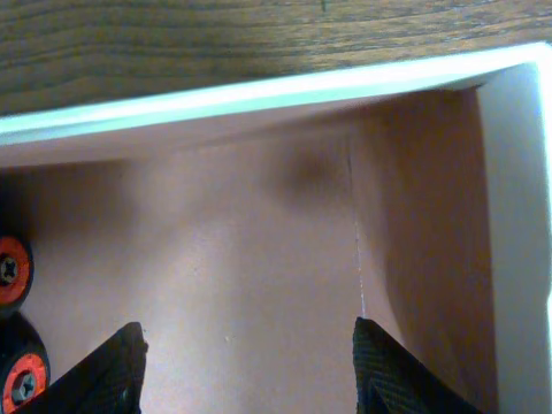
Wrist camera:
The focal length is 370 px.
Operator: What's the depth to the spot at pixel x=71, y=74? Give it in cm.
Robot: Depth: 13.0 centimeters.
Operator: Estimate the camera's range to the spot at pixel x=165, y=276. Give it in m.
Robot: Roughly 0.138 meters from the viewpoint.
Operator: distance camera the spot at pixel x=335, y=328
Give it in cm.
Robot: Roughly 14.3 centimeters from the viewpoint.
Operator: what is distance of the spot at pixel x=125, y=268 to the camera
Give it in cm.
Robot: Approximately 13.7 centimeters.
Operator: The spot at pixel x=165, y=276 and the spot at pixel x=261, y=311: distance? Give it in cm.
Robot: Best guess: 3.9 centimeters.
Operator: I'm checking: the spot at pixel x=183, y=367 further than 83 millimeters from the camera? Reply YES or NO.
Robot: YES.
